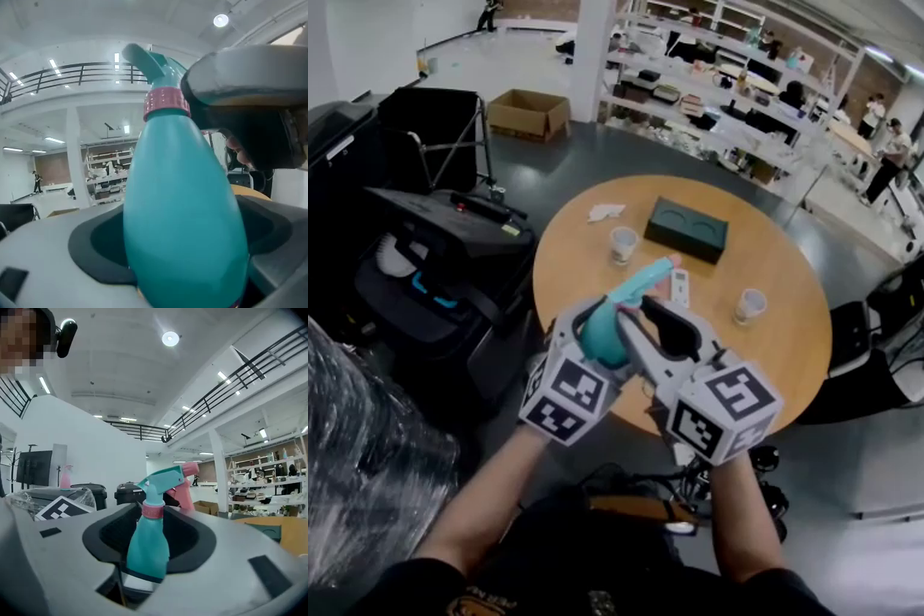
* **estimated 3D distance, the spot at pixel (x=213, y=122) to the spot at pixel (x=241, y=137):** 2.7 cm.
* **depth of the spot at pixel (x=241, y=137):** 6.8 cm.
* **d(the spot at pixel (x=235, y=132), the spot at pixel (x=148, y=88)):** 279.8 cm.
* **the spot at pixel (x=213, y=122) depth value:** 7.7 cm.
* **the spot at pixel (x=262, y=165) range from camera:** 6.7 cm.
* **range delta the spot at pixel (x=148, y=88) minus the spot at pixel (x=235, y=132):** 233.5 cm.
